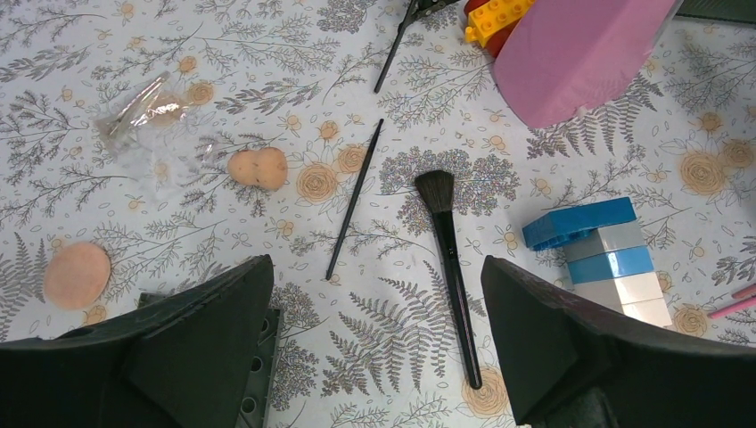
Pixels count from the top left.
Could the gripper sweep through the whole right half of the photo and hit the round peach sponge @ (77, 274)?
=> no
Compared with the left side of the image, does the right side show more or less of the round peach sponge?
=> less
